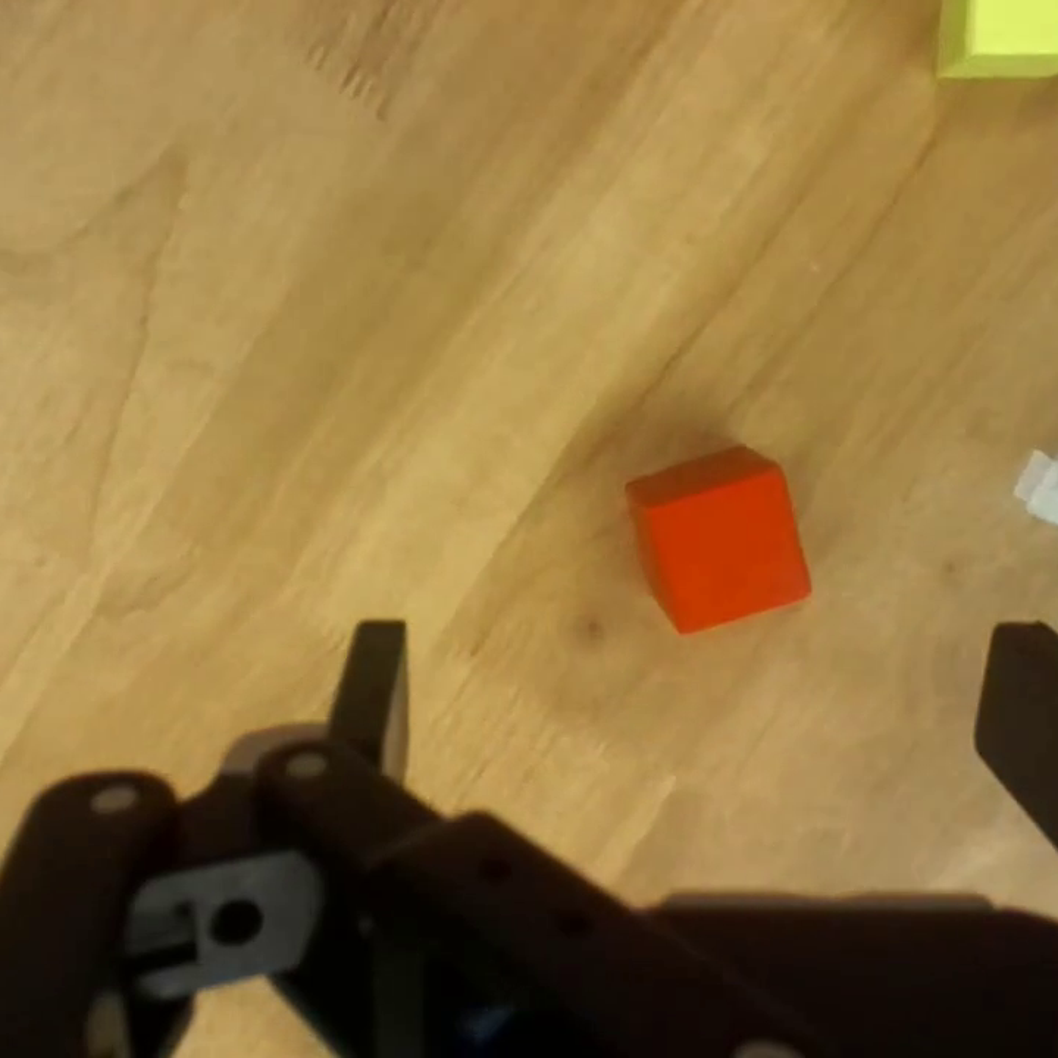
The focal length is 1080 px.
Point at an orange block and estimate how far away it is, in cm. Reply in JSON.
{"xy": [713, 516], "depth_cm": 23.9}
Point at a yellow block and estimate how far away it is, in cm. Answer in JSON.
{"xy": [980, 49], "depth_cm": 22.3}
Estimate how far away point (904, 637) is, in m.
0.283
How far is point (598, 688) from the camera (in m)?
0.282
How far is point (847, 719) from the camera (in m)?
0.287
